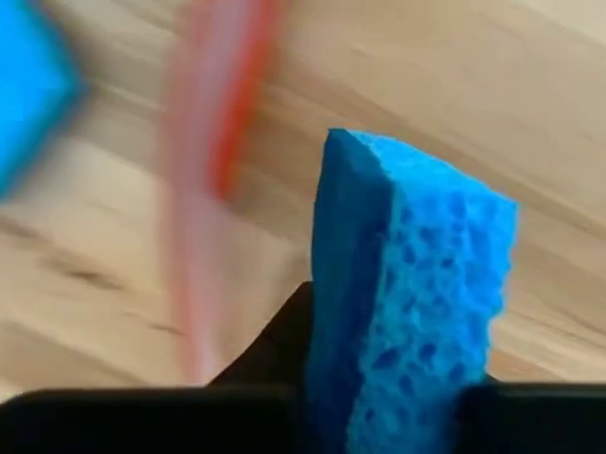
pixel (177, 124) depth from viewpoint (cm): 13
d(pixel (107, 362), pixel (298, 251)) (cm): 11
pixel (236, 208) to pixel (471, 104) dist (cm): 8
